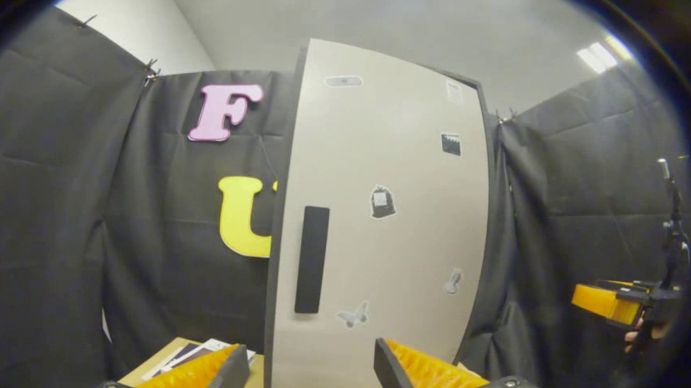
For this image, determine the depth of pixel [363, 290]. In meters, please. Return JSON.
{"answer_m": 0.382}
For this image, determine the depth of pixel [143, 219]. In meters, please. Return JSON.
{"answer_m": 0.736}
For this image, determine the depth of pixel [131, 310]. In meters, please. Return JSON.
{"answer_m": 0.622}
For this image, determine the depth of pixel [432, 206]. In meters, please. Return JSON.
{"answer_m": 0.430}
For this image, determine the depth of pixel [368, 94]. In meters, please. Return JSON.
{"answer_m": 0.437}
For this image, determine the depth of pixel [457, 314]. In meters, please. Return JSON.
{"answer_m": 0.413}
